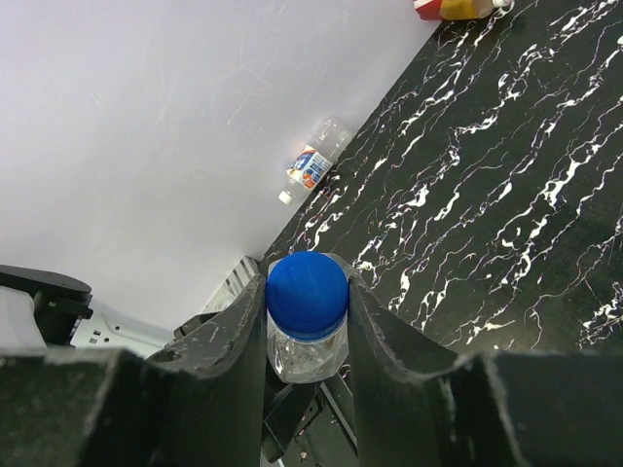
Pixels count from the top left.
What is the depth value of pixel (108, 251)?
[A] 738 millimeters
[B] 1133 millimeters
A
What's the distance to pixel (601, 219) from the camera position?
[A] 985 millimeters
[B] 429 millimeters
[C] 283 millimeters
[D] 650 millimeters
B
Say how far pixel (20, 123) is from pixel (108, 251).
[A] 504 millimeters
[B] 960 millimeters
[C] 265 millimeters
[D] 139 millimeters
C
camera to pixel (279, 98) distance pls
[A] 329 millimeters
[B] 718 millimeters
B
How far off is pixel (498, 88) from whoever took this picture?
[A] 587 millimeters
[B] 825 millimeters
[C] 1159 millimeters
A
Quick one: pixel (247, 307) or pixel (20, 123), which is farther out from the camera?
[A] pixel (20, 123)
[B] pixel (247, 307)
A
How far away from the viewer does pixel (589, 289) sit?
[A] 162 millimeters
[B] 258 millimeters
[C] 655 millimeters
[D] 411 millimeters
D
Please compute the straight-line distance between pixel (247, 307) and pixel (279, 98).
[A] 674 millimeters
[B] 311 millimeters
[C] 66 millimeters
[D] 144 millimeters
A
